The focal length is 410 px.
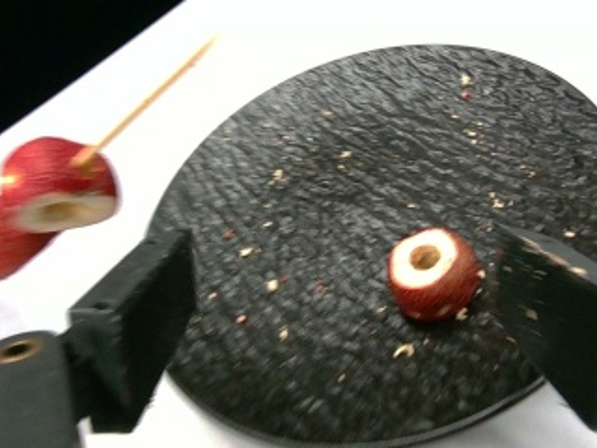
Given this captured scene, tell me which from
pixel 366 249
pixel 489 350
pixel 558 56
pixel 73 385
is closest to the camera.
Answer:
pixel 73 385

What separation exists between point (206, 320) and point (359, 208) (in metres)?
0.083

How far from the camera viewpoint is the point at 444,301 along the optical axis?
0.128 metres

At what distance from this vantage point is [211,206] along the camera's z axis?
217 mm

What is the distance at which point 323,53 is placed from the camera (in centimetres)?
30.3

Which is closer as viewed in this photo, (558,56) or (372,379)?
(372,379)

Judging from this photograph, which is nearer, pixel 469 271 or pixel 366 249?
pixel 469 271

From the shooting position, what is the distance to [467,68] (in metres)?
0.200

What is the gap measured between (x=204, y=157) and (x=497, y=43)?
185 millimetres

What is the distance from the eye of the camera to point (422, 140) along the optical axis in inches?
7.63

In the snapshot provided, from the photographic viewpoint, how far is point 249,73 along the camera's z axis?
32.6 cm

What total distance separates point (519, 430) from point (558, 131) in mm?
113

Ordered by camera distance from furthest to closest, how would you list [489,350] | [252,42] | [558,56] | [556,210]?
[252,42]
[558,56]
[556,210]
[489,350]

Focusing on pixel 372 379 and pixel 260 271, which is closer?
pixel 372 379

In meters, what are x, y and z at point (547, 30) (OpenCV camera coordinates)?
(0.143, -0.111, 0.225)

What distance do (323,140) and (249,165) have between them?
1.73 inches

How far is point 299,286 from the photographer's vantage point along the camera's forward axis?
0.171 metres

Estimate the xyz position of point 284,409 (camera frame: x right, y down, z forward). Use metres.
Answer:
(-0.004, 0.061, 0.132)

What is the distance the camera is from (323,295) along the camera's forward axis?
6.45 inches

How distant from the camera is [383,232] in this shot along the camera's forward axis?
172 mm

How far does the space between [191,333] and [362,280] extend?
0.241ft

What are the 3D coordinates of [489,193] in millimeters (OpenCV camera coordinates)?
(78, -12, 161)

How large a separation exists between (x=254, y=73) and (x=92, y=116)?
181 millimetres
